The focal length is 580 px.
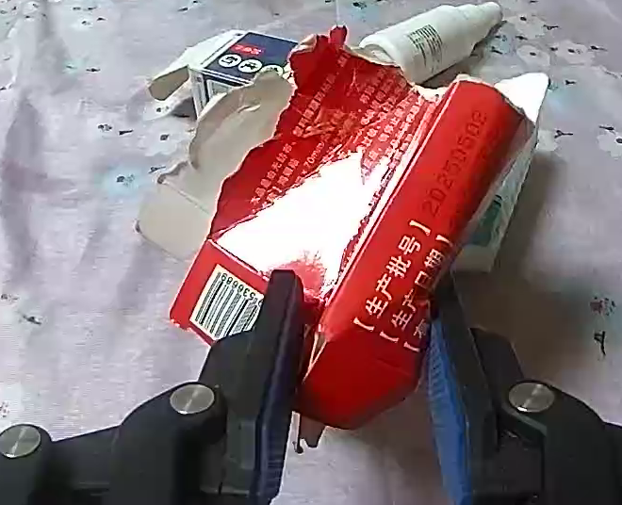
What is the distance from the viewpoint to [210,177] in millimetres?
146

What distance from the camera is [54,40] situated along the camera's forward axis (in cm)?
31.6

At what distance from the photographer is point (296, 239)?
12.0 centimetres

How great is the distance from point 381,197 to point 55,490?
75mm

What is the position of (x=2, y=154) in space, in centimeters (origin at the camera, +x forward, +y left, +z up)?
(24.1, 14.5, 3.9)

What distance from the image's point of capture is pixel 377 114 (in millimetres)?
126

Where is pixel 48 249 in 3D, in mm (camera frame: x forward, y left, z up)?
(206, 100, -2)

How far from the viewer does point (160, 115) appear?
259 mm

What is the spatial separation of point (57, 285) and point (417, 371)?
0.466 ft

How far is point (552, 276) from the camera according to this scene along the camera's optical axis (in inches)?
7.35

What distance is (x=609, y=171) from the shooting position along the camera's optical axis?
0.217 metres

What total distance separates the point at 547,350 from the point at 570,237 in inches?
1.98

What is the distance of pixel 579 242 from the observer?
7.69 inches

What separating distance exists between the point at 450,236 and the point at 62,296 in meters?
0.145

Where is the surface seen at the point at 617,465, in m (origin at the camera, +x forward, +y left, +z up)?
(0.065, -0.039, -0.030)

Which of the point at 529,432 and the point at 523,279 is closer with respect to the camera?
the point at 529,432

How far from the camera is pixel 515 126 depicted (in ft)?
0.334

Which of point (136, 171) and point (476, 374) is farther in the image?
point (136, 171)

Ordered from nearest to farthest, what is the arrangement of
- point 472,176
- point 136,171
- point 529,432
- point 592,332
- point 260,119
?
point 529,432 < point 472,176 < point 260,119 < point 592,332 < point 136,171

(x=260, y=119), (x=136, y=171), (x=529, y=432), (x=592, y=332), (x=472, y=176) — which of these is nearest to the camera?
(x=529, y=432)

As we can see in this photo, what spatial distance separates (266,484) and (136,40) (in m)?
0.294

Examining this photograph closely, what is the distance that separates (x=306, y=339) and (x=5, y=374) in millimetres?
121

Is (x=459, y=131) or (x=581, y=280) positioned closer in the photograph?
(x=459, y=131)
